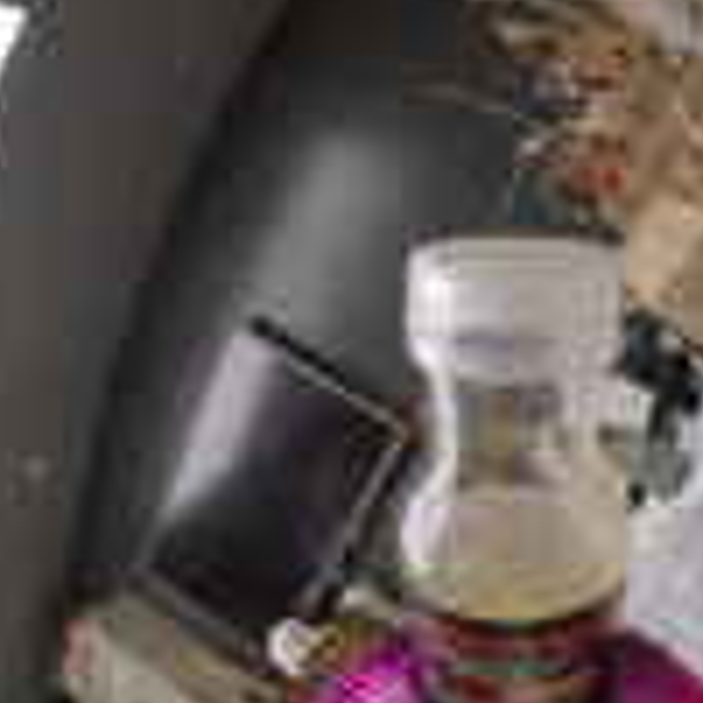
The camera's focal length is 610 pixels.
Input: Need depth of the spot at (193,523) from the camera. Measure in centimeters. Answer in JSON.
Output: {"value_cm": 295.6}
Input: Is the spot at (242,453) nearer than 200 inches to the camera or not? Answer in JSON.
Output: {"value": true}
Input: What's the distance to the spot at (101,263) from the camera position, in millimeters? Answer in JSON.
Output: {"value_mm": 2582}
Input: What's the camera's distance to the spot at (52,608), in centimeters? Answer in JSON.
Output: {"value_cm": 339.4}
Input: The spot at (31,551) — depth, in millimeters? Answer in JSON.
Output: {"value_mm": 2937}
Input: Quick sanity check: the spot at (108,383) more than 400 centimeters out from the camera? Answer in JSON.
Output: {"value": false}
